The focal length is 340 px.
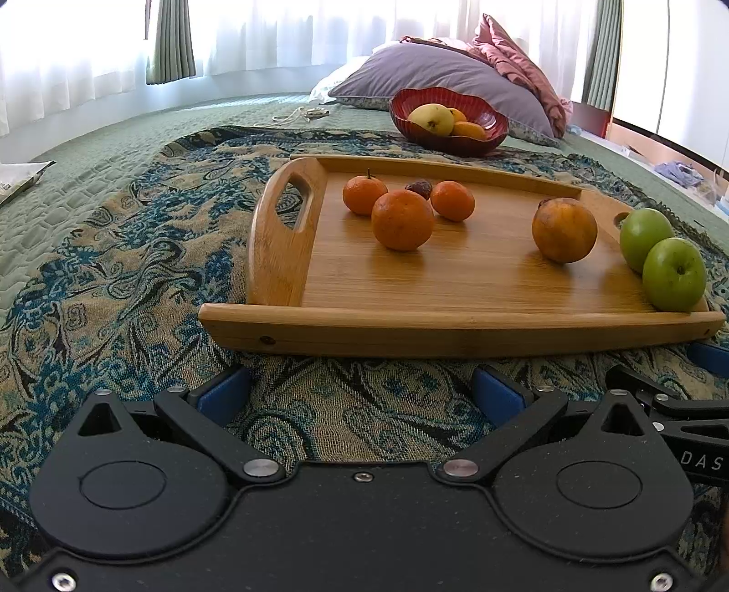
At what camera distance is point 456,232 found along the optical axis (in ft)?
0.82

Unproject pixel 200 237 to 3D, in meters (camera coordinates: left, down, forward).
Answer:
(0.122, -0.037, 0.233)

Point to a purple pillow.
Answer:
(433, 73)

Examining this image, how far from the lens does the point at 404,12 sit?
1.19 meters

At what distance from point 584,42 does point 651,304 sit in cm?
188.8

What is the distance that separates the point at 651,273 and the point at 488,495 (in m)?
0.23

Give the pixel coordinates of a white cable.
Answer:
[296, 115]

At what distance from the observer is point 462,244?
0.24 meters

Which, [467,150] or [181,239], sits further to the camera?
[467,150]

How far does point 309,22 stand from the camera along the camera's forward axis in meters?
1.23

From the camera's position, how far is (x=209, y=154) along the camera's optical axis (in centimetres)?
43.3

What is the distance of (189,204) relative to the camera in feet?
0.94

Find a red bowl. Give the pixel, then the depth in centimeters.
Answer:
(455,136), 51.4 centimeters

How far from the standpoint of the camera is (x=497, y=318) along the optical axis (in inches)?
5.69

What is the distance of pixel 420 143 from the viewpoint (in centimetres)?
50.7

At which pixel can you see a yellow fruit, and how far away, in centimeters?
[431,119], 48.1 centimeters

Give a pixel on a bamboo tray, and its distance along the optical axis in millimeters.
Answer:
(455, 328), 142 millimeters

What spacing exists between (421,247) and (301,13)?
1.62 metres

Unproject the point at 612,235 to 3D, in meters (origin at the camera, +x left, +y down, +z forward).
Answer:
(-0.260, -0.054, 0.282)

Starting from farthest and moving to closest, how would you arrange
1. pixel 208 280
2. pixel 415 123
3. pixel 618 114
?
pixel 618 114 > pixel 415 123 > pixel 208 280

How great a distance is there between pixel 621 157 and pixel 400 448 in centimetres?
124.8

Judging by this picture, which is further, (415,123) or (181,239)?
(415,123)
